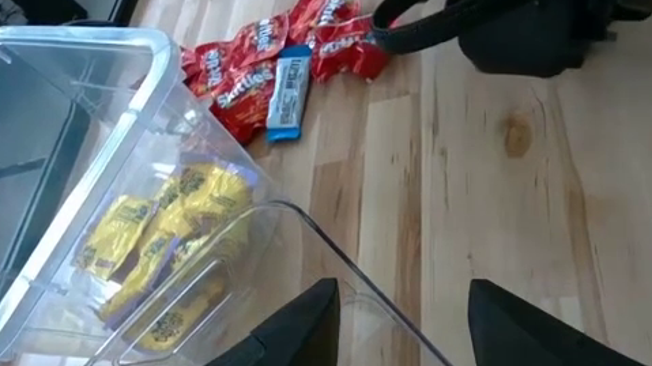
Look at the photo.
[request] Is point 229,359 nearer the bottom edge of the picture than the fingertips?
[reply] Yes.
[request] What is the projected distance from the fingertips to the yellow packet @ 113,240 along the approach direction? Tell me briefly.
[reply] Around 245 mm to go.
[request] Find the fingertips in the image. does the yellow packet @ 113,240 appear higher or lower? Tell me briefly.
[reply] In the image, the yellow packet @ 113,240 appears higher than the fingertips.
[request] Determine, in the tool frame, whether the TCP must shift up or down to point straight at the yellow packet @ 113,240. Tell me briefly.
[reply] The gripper should go down.
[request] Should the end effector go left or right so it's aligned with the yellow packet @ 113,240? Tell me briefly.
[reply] I'm going with left.
